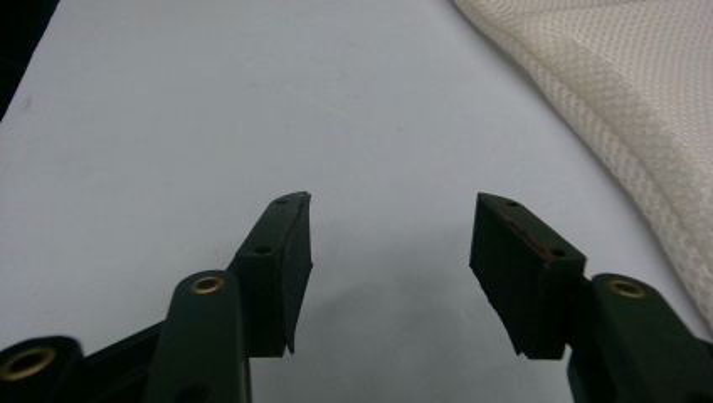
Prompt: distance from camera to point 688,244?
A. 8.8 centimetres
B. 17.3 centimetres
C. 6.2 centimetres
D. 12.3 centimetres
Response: D.

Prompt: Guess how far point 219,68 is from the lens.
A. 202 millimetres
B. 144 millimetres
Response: A.

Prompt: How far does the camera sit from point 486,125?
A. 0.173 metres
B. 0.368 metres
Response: A.

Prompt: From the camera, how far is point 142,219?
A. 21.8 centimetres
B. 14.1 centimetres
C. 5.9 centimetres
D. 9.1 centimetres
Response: B.

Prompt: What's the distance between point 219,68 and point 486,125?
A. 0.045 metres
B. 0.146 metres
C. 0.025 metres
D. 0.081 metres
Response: B.

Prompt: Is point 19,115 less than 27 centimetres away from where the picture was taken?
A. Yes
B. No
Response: A.

